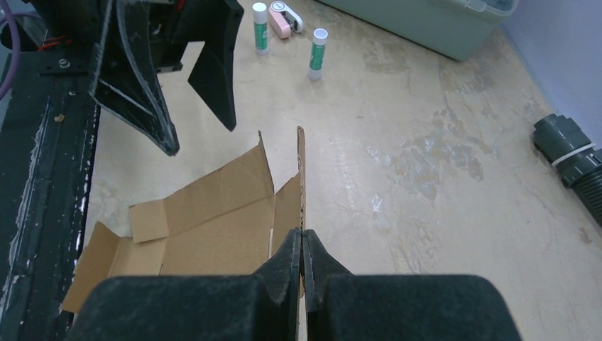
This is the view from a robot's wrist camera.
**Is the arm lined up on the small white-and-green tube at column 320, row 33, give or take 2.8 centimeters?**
No.

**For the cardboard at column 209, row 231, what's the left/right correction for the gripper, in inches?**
For the cardboard at column 209, row 231: 4.3 inches to the left.

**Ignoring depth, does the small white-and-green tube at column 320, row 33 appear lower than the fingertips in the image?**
No.

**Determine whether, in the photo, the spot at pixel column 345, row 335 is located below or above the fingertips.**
The spot at pixel column 345, row 335 appears below the fingertips in the photo.

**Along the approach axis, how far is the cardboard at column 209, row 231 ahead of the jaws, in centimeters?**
11.2 centimeters ahead.

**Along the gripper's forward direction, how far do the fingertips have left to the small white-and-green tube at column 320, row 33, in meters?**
Looks like 0.348 meters.

